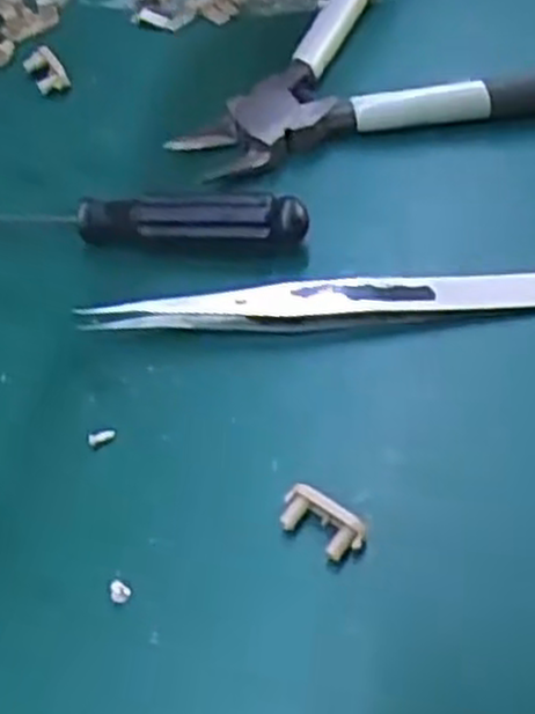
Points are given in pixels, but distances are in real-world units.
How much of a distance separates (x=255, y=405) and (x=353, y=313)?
33 millimetres

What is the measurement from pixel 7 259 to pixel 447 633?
0.493ft

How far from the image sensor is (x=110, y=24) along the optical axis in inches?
12.17

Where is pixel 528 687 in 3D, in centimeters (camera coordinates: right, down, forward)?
(5.2, 6.6, 18.1)

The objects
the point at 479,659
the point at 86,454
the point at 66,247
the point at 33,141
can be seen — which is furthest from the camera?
the point at 33,141

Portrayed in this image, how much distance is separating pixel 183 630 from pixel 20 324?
0.094 m

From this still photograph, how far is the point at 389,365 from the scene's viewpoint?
0.220 metres

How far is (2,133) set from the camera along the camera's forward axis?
0.930 ft

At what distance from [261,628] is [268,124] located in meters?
0.139

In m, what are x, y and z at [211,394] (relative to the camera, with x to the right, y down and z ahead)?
(-0.013, 0.009, 0.219)

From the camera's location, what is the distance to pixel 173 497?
205 millimetres

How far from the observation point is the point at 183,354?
22.7 centimetres

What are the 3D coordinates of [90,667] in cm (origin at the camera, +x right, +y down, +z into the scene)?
(-3.6, 6.3, 18.8)

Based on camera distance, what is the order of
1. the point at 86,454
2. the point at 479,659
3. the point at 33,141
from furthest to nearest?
1. the point at 33,141
2. the point at 86,454
3. the point at 479,659

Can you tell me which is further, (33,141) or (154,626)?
(33,141)

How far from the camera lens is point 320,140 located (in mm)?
261

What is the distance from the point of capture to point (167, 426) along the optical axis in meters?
0.216

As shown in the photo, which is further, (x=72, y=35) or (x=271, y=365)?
(x=72, y=35)

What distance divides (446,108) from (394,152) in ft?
0.062

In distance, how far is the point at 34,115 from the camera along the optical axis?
0.289 metres

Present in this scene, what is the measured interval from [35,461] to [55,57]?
0.144 metres

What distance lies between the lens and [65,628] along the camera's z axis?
19.3cm

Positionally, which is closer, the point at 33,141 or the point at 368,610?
the point at 368,610
